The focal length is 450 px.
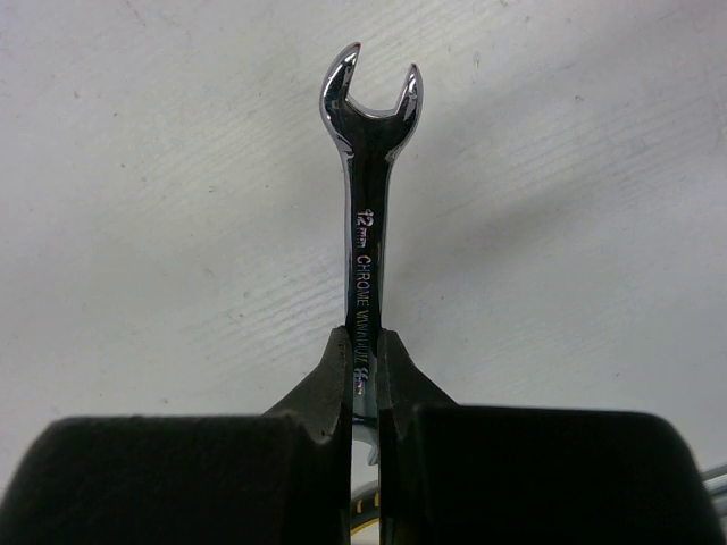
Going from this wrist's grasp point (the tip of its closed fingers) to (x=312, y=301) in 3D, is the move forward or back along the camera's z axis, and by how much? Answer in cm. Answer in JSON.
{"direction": "forward", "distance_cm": 5.5}

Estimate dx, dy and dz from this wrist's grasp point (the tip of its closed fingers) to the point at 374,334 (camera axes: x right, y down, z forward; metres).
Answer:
(0.004, -0.005, -0.012)

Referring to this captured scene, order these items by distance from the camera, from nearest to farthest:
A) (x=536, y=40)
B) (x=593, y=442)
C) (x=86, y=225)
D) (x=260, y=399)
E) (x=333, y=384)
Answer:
(x=593, y=442)
(x=333, y=384)
(x=536, y=40)
(x=86, y=225)
(x=260, y=399)

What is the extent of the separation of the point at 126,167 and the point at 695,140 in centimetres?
23.1

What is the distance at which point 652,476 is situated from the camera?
32 mm

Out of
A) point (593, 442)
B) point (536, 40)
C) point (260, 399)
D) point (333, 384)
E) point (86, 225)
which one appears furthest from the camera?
point (260, 399)

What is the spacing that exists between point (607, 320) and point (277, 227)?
0.498 feet

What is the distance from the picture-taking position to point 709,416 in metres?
0.211

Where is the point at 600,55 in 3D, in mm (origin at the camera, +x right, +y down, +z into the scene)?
(86, -82, 164)

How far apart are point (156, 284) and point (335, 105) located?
0.461ft

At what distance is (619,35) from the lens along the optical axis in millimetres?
162

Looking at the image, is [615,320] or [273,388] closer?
[615,320]

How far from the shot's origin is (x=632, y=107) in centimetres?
16.9

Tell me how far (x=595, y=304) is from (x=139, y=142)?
0.208m

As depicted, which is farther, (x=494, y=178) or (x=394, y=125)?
(x=494, y=178)

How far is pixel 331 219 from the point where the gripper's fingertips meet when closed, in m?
0.065

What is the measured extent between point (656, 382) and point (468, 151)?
140mm

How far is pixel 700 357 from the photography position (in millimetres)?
201

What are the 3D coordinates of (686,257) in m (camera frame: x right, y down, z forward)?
(0.134, -0.008, 0.187)

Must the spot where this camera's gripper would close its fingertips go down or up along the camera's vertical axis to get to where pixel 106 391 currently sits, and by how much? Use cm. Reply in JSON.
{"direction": "down", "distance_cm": 3.6}

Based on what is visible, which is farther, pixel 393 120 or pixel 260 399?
pixel 260 399

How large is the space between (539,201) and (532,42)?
0.060 m

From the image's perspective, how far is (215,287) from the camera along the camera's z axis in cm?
20.4

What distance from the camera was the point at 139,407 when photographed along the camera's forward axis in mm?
229

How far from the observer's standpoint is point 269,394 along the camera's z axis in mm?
221

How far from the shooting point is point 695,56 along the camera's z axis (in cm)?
16.2

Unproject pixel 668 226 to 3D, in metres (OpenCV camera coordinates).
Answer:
(0.124, -0.020, 0.183)
